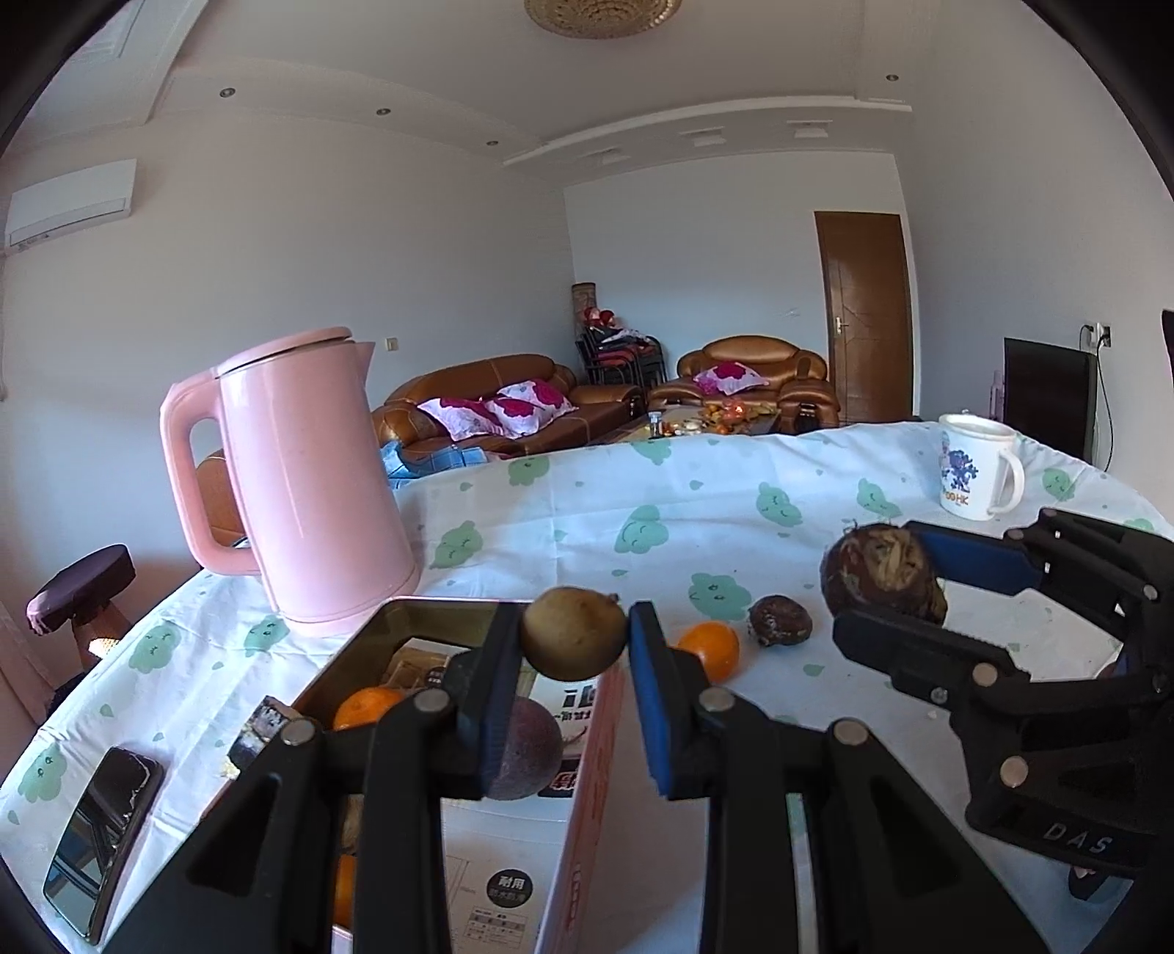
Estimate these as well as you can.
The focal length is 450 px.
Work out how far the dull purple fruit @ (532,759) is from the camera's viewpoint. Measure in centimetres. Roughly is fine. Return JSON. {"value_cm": 16}
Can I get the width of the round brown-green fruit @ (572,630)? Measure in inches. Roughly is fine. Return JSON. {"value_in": 1}
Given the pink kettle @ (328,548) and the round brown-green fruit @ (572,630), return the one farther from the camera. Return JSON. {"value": "pink kettle"}
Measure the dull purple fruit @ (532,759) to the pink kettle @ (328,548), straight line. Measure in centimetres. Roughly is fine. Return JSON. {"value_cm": 23}
